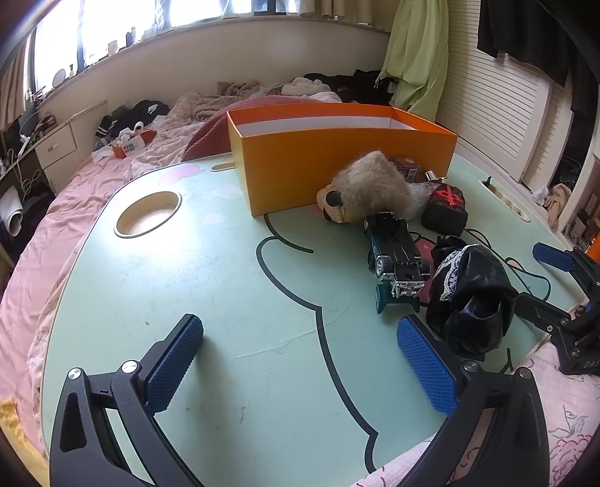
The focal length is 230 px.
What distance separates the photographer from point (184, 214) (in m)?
0.19

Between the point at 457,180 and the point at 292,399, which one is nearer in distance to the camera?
the point at 292,399

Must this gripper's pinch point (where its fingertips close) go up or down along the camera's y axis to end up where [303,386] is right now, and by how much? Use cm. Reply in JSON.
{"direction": "down", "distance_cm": 2.8}

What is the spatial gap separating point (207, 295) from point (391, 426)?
0.403ft

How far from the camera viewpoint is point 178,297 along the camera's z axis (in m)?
0.13

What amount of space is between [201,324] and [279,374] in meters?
0.05

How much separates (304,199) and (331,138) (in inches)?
2.19

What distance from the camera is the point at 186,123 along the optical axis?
0.84 metres

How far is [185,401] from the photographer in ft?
0.27

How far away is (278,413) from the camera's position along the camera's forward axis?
0.275 ft

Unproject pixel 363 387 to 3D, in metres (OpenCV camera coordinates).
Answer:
(0.031, 0.065, 0.092)

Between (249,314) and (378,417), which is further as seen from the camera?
(249,314)

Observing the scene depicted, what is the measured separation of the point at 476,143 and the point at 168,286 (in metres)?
1.12

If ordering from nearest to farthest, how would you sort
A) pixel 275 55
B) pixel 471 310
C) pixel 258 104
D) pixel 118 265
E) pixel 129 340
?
pixel 471 310 → pixel 129 340 → pixel 118 265 → pixel 258 104 → pixel 275 55

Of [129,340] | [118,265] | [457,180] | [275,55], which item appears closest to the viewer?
[129,340]

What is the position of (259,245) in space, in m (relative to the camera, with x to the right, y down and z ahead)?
(-0.027, -0.004, 0.159)

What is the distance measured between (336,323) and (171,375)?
85 millimetres

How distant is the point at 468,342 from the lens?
83 millimetres

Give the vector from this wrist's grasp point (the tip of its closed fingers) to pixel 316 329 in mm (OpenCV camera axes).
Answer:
(10, 6, -15)

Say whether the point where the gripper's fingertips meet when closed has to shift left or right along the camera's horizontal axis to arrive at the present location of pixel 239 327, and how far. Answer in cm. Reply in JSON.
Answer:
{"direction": "left", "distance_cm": 3.1}

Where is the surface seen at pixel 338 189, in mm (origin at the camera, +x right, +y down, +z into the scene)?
(26, -40, 145)

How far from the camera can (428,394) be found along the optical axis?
0.07 m

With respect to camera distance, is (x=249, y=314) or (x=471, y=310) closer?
(x=471, y=310)

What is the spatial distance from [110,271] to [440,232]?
0.900 feet

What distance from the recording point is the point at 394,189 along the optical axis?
130 mm

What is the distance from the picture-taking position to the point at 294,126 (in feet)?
0.83

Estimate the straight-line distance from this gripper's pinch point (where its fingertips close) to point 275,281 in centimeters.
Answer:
2.2
